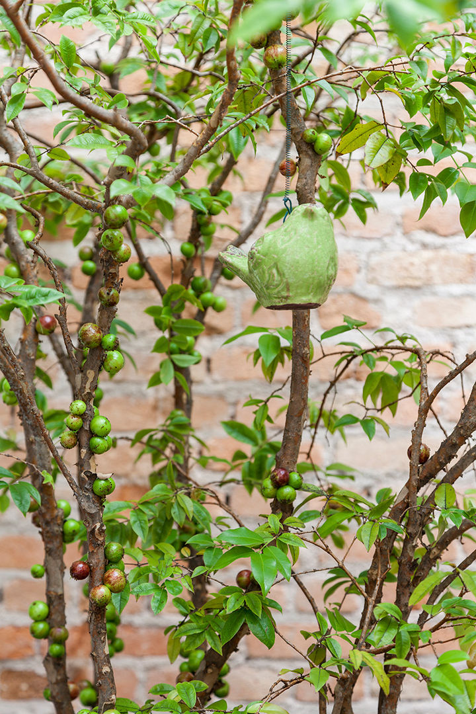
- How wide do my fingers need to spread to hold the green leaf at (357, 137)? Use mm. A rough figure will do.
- About 21 mm.
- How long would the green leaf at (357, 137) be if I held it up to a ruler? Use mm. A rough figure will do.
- Estimated 55 mm.
